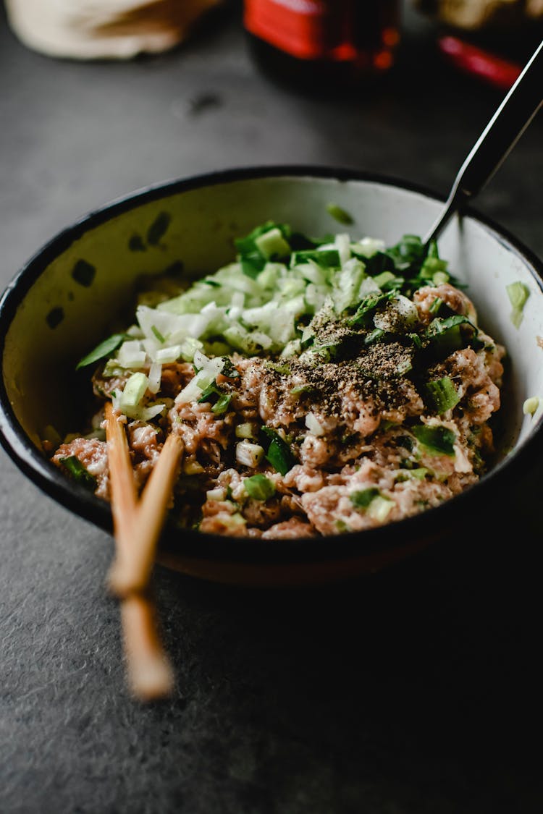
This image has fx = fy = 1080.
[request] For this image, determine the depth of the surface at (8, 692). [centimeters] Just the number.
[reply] 33.3
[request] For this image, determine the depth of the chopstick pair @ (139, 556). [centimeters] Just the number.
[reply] 27.4
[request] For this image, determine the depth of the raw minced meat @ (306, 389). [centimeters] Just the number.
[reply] 33.2
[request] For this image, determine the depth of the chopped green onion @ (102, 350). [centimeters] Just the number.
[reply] 37.4
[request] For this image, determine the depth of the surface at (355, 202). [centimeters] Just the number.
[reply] 40.7
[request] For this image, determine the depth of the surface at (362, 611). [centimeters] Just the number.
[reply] 34.1
